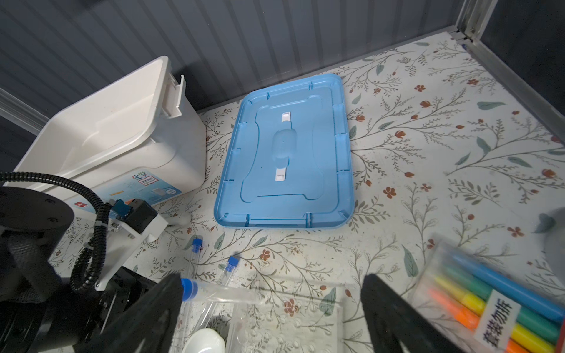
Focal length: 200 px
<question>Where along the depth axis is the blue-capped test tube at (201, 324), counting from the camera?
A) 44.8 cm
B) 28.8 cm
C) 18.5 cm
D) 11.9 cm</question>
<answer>B)</answer>
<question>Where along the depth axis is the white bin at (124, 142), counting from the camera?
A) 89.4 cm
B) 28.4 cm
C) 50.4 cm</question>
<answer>B)</answer>
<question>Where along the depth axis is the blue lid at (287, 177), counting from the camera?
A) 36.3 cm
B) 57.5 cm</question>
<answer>A)</answer>
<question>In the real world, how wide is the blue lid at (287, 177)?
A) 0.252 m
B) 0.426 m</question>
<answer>A)</answer>
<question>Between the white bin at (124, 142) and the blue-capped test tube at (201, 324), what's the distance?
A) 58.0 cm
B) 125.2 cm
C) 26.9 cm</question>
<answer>C)</answer>
